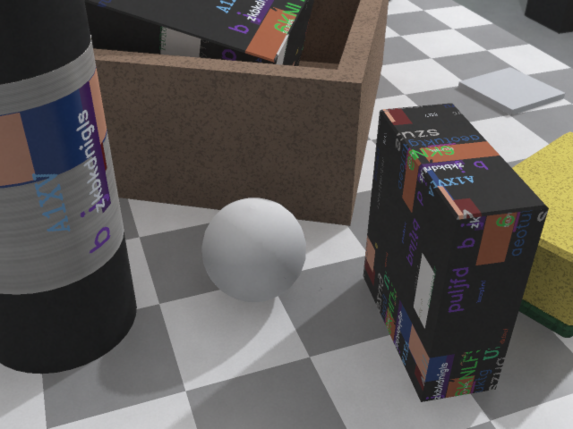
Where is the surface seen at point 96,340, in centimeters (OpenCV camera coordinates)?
(-7.1, 4.7, 24.7)

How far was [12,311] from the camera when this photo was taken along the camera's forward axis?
0.746 ft

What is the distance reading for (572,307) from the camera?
0.828 ft

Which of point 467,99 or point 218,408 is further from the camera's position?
point 467,99

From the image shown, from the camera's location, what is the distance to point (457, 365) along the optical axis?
228 millimetres

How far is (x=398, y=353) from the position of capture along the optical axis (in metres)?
0.254

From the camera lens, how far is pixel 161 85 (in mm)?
297

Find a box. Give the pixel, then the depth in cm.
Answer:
(448,248), 19.6 cm

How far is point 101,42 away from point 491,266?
0.216 metres

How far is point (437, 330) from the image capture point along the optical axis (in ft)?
0.704

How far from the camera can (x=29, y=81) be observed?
18.5cm

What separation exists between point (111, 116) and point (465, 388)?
19.7cm

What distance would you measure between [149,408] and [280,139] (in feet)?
0.431

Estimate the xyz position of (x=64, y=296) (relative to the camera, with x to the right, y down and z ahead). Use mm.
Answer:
(-77, 28, 228)

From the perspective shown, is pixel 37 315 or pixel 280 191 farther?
pixel 280 191

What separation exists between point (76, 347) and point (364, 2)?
23.8 centimetres

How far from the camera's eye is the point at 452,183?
20.2 centimetres
